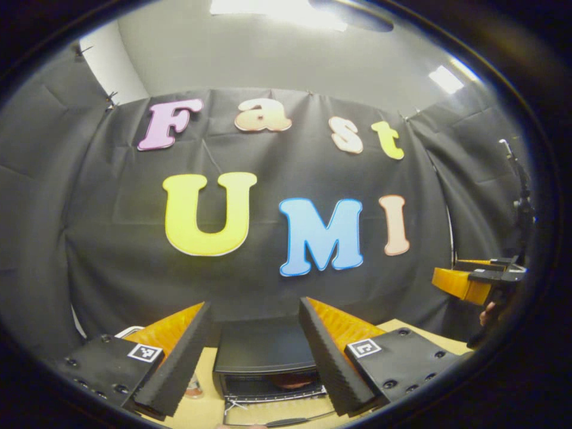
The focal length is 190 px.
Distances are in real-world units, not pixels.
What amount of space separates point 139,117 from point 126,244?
29.32 inches

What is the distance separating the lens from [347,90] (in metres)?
1.80

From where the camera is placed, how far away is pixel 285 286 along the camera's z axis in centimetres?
63.8

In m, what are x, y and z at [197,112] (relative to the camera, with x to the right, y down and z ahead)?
(-0.399, -0.573, 0.726)

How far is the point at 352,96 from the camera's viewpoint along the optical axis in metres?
1.88

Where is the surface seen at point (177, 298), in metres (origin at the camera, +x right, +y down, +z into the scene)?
(-0.361, 0.335, 0.522)

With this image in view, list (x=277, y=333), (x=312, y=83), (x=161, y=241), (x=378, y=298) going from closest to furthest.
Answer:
(x=277, y=333) < (x=161, y=241) < (x=378, y=298) < (x=312, y=83)

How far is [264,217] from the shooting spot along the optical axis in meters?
0.68

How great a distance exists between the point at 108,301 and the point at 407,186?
5.047 ft

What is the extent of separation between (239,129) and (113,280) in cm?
88.8

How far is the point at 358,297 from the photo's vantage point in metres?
0.69

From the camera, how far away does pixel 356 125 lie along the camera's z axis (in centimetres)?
88.1

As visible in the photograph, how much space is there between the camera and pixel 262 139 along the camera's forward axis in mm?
749

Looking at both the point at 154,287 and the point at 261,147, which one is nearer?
the point at 154,287

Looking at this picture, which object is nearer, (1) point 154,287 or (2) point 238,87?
(1) point 154,287

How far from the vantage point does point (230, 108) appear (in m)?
0.76

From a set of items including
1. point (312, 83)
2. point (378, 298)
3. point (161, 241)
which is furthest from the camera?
point (312, 83)

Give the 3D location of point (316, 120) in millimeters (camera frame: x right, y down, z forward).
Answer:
(172, -523, 829)

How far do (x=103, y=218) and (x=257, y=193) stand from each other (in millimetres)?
647

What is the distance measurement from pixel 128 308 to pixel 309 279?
72.4 cm

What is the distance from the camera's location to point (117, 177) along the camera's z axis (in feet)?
1.84

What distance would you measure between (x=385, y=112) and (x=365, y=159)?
0.57m

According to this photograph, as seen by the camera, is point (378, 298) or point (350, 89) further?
point (350, 89)
